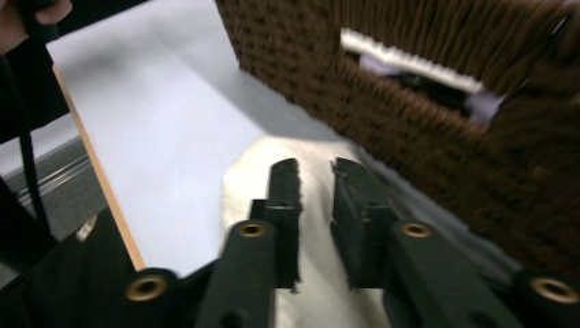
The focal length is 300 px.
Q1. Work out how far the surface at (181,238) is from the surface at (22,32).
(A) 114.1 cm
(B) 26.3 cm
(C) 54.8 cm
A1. (B) 26.3 cm

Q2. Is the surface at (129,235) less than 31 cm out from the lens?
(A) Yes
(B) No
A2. (A) Yes

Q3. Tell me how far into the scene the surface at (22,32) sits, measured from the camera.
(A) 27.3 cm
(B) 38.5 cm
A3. (A) 27.3 cm

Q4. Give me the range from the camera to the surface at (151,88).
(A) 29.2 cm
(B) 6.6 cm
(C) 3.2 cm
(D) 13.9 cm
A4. (A) 29.2 cm

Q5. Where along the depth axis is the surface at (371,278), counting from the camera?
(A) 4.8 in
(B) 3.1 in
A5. (B) 3.1 in

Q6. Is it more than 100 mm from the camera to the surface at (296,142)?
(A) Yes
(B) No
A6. (A) Yes

